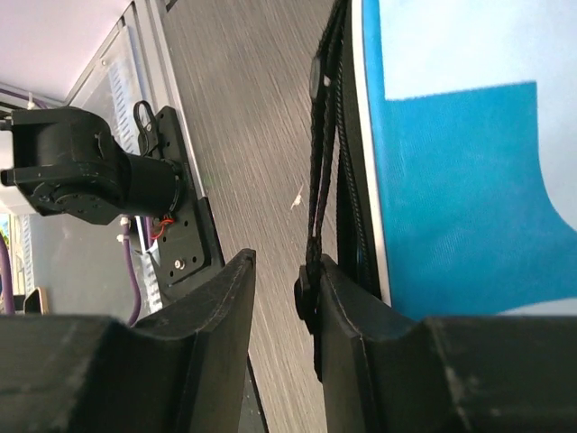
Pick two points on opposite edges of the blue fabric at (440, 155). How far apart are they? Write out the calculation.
Real span: about 4.5 cm
Edge pixels: (376, 163), (537, 144)
Span in the image = sqrt((537 - 376)^2 + (163 - 144)^2) = 162 px
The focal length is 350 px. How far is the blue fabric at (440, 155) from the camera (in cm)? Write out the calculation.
Distance = focal length * real span / span in the image = 350 * 4.5 / 162 = 9.7 cm
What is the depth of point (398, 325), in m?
0.075
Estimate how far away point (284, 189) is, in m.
0.304
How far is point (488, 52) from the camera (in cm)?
9.7
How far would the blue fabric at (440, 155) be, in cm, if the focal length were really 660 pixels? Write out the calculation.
Distance = focal length * real span / span in the image = 660 * 4.5 / 162 = 18.3 cm
